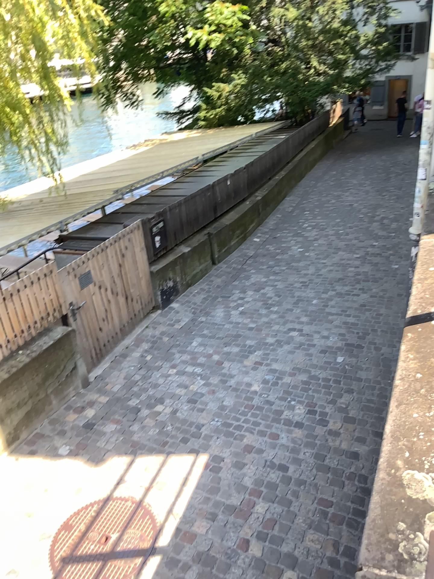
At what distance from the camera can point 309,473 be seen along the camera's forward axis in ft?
11.7

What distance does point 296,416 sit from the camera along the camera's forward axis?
13.7 feet

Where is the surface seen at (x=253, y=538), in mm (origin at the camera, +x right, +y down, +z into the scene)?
(228, 1615, 3104)

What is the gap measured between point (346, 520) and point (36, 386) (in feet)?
9.00

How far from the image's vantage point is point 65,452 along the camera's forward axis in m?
4.00

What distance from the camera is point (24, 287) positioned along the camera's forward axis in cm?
412

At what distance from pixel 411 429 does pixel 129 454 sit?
9.17ft

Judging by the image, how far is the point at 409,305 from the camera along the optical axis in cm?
235

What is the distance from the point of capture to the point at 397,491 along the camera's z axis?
1.49m

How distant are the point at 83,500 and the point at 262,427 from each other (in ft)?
4.98

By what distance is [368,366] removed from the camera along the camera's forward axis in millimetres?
4695

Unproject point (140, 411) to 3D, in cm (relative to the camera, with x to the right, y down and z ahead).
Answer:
(-72, 114, 443)

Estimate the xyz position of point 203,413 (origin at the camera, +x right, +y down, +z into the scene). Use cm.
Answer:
(-13, 113, 433)

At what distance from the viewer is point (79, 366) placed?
4.80 m

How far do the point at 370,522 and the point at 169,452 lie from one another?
8.90 ft

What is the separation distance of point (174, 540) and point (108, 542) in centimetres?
43

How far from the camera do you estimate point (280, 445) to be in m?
3.86
